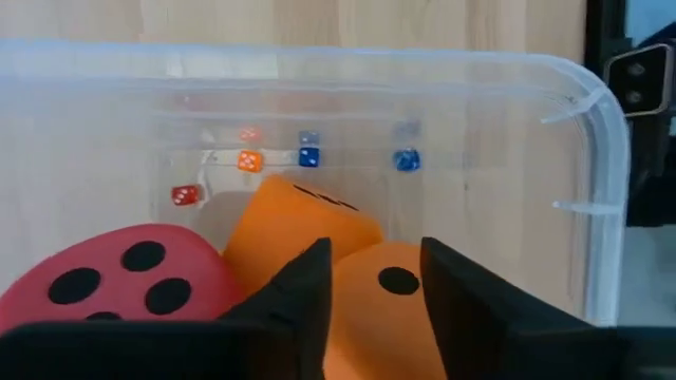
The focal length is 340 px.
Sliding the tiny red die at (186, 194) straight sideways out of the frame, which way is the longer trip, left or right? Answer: Right.
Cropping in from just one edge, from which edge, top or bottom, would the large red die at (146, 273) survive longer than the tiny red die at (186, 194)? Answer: Top.
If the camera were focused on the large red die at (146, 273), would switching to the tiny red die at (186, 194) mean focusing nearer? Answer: No.
